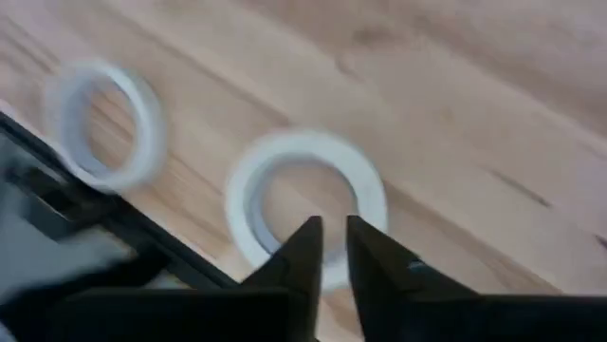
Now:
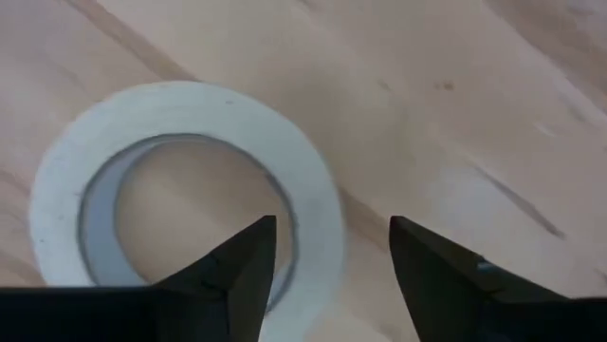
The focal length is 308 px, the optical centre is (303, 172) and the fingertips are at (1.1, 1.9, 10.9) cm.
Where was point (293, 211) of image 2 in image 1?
[356, 195]
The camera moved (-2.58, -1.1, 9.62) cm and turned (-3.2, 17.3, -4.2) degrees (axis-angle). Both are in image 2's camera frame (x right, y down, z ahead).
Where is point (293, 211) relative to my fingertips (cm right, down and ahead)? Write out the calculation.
In image 1: (356, 195)
Lens distortion: small
With the camera's turn undone = (356, 195) rotated by (3.2, -17.3, 4.2) degrees = (261, 178)
Disparity in y = 178 - 211 = -33 px
Pixels from centre = 178 - 172 = 6 px
Depth = (focal length * move down - pixels from centre * move ahead) / disparity = (308 * (-1.1) - 6 * 9.62) / (-33) = (-338.8 - 57.72) / (-33) = -396.52 / (-33) = 12.0 cm
Right of the camera = (x - centre x) * depth / focal length = (293 - 303) * 12.0 / 308 = -0.4 cm
Down from the camera = (y - centre y) * depth / focal length = (211 - 172) * 12.0 / 308 = 1.5 cm
From the fingertips = (right, down, depth) - fingertips = (-0.4, 1.5, 12.0) - (1.1, 1.9, 10.9) = (-1.5, -0.4, 1.1) cm
Between the fingers? maybe
